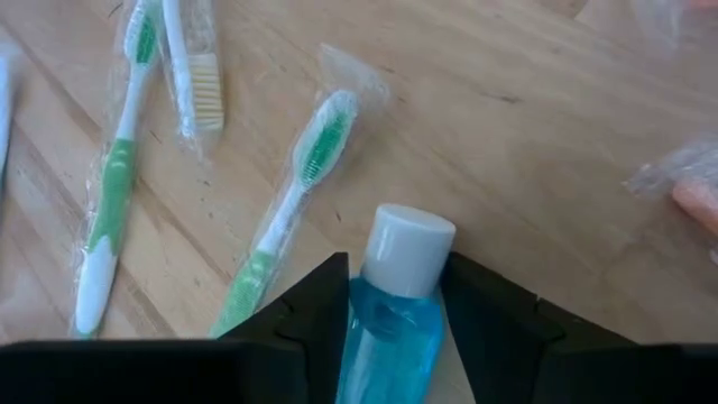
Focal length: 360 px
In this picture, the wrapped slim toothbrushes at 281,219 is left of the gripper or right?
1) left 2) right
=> 1) left
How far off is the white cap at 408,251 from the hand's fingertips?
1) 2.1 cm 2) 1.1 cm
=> 1) 2.1 cm
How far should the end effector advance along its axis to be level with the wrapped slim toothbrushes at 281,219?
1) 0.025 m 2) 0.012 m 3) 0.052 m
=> 1) 0.025 m
